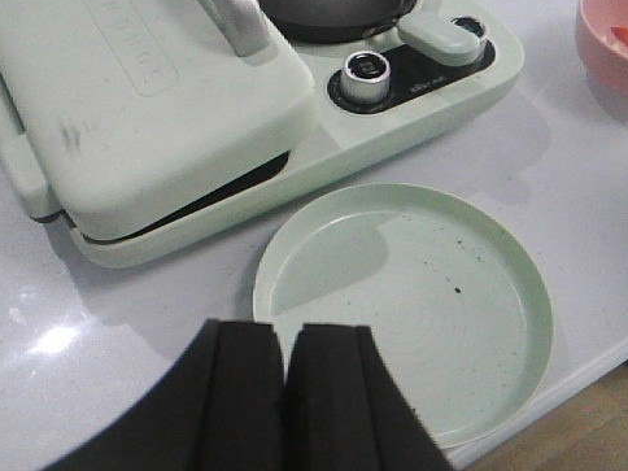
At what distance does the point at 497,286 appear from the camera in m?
0.426

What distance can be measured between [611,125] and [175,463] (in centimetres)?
52.7

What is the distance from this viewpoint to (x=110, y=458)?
7.4cm

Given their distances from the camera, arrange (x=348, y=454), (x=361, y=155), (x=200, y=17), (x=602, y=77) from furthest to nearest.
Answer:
1. (x=602, y=77)
2. (x=361, y=155)
3. (x=200, y=17)
4. (x=348, y=454)

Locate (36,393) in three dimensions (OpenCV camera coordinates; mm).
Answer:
(-166, 95, 379)

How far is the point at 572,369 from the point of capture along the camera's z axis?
40.3cm

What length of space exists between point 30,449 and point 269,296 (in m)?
0.164

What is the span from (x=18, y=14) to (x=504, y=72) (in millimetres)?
338

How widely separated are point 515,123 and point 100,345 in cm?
35.7

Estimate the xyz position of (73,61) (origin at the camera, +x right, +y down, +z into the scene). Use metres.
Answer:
(-0.150, -0.108, 0.390)

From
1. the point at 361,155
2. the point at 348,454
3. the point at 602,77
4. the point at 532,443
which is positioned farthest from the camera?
the point at 532,443

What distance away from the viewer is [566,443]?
114.6 centimetres

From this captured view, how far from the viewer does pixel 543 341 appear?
1.299 ft

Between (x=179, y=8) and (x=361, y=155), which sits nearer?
(x=179, y=8)

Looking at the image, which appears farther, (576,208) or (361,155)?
(576,208)

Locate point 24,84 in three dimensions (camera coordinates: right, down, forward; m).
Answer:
(-0.179, -0.093, 0.387)

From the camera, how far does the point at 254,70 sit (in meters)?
0.374

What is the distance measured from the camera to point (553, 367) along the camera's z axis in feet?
1.317

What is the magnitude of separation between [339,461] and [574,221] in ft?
1.410

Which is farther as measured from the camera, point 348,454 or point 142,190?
point 142,190

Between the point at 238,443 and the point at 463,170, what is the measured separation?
0.432 m

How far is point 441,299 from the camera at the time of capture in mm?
420

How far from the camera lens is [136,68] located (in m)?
0.383
